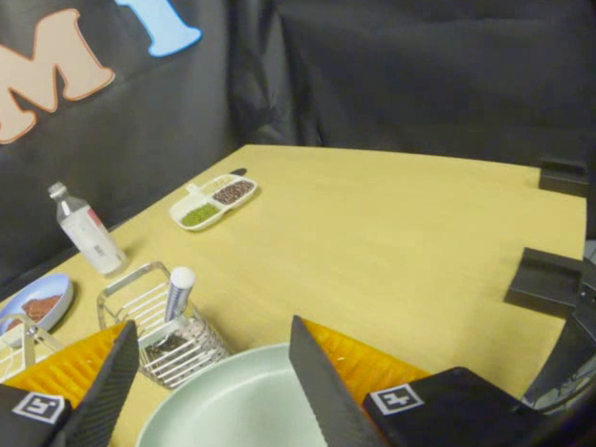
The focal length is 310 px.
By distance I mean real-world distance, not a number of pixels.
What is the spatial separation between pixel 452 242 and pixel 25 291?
745mm

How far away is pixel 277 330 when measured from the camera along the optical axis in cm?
31.2

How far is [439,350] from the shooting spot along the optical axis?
0.787 ft

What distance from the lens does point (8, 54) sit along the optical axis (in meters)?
0.433

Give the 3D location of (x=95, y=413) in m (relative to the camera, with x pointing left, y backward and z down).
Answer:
(0.057, -0.065, 0.071)

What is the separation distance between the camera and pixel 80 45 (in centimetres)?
57.8

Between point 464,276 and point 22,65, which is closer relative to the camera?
point 464,276

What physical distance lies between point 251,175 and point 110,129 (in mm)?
444

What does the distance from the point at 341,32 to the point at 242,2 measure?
0.371m

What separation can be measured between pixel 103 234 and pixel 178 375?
1.098 ft

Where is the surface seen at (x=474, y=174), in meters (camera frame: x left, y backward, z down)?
(-0.294, -0.448, -0.082)

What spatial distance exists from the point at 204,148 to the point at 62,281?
0.610m

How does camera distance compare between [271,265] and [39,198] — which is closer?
[271,265]

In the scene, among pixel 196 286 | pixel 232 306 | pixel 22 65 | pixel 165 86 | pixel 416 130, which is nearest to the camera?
pixel 232 306

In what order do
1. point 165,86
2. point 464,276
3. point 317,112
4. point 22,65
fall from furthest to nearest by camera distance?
point 317,112 → point 165,86 → point 22,65 → point 464,276

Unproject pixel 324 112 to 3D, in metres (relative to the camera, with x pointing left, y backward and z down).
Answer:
(-0.117, -1.094, -0.461)

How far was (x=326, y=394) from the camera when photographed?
0.315ft

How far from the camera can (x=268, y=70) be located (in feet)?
3.113

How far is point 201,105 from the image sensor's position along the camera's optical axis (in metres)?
0.850

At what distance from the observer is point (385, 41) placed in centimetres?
77.5

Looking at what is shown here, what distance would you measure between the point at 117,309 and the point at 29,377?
373mm

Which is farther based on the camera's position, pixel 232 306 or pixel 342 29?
pixel 342 29

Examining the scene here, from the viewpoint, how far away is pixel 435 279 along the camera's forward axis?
0.316m
